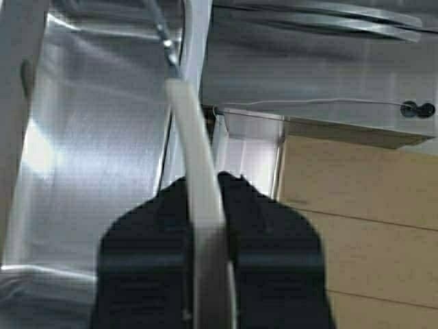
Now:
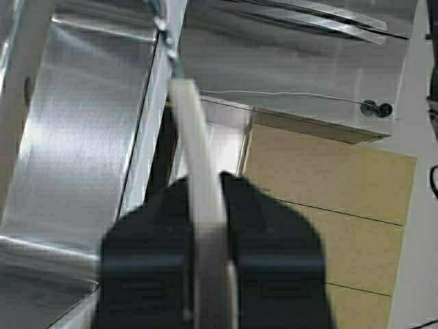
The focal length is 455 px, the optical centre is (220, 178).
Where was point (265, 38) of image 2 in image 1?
[293, 46]
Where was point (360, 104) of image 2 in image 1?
[399, 106]
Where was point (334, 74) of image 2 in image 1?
[368, 77]
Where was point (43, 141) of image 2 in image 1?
[67, 158]
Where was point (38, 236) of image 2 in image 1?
[67, 263]
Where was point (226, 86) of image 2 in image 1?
[255, 97]
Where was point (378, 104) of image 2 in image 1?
[418, 104]
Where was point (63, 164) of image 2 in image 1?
[90, 183]
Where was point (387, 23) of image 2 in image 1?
[424, 20]
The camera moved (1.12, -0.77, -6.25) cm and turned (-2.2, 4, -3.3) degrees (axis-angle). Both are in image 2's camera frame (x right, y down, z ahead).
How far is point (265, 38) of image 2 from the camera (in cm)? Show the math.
In image 1: (293, 46)
Lens distortion: small
Without the rotation = (293, 46) rotated by (2.2, -4, 3.3) degrees = (269, 32)
Shift in y = 32 − 38 = -6 px, too small to triangulate
Depth ≈ 188.0 cm
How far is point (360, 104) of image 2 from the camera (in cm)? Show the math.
In image 1: (399, 106)
Lens distortion: small
Without the rotation = (399, 106) rotated by (2.2, -4, 3.3) degrees = (368, 99)
Shift in x = 368 − 360 = 8 px, too small to triangulate
Depth ≈ 181.3 cm
